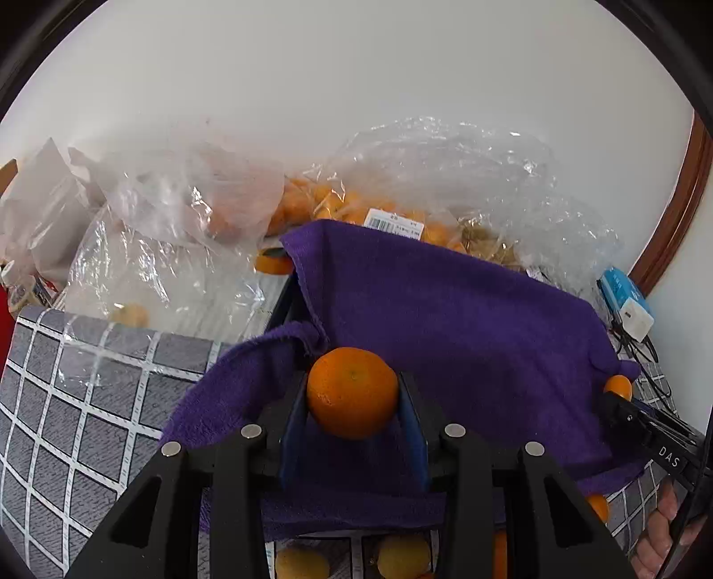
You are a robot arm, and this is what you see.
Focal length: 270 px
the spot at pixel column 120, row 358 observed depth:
12.5cm
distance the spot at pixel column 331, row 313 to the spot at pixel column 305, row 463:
10.5cm
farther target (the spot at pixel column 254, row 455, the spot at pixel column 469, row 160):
the spot at pixel column 469, row 160
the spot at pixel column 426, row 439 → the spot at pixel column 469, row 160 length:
31.6cm
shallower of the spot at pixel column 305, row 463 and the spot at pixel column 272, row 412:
the spot at pixel column 272, row 412
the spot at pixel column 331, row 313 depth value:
19.1cm
